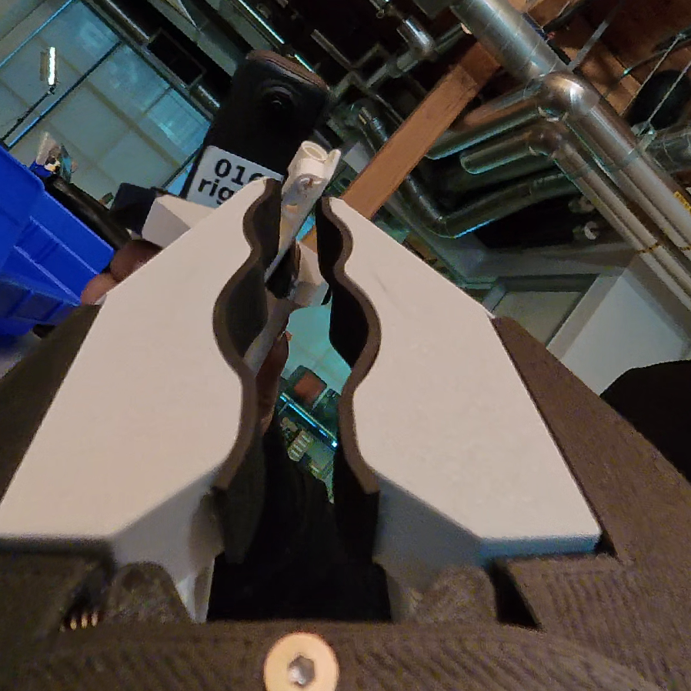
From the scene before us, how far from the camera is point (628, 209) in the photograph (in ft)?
9.506

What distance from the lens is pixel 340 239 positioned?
11.5 cm

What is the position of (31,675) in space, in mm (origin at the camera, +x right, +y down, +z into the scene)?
(-26, 26, 53)

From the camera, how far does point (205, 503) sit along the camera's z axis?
0.233ft

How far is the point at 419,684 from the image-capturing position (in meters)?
0.055

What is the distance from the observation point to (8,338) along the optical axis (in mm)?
462

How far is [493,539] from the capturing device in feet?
0.226

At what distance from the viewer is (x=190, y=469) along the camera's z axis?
0.073 meters

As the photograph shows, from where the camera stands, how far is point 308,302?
6.70 inches

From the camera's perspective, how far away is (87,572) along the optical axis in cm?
6.4
